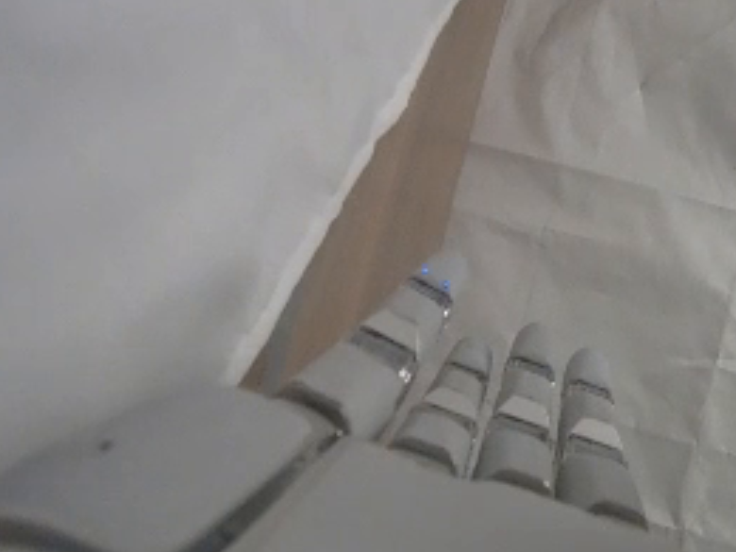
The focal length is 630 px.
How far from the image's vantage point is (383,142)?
341 mm

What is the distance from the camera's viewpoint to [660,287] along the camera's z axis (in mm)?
467

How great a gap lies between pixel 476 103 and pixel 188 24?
368 mm

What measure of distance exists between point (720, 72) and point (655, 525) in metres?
0.342

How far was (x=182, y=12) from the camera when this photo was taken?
0.604 feet

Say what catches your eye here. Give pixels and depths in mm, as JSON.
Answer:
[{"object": "napkin", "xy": [18, 117], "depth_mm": 150}]

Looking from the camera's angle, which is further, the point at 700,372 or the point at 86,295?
the point at 700,372

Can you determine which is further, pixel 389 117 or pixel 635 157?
pixel 635 157

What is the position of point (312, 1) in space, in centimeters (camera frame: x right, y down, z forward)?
(-1.5, -8.6, 24.0)

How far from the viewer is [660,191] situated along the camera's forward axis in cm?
47.2

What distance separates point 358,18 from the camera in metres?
0.274

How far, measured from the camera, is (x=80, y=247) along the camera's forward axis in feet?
0.558

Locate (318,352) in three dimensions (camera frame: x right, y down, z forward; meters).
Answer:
(-0.020, 0.035, 0.324)

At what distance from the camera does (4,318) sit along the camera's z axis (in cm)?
15.6

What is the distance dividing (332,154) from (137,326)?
0.112m

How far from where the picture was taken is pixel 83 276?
0.566 feet

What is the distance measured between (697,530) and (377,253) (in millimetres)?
328

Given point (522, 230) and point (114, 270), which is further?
point (522, 230)
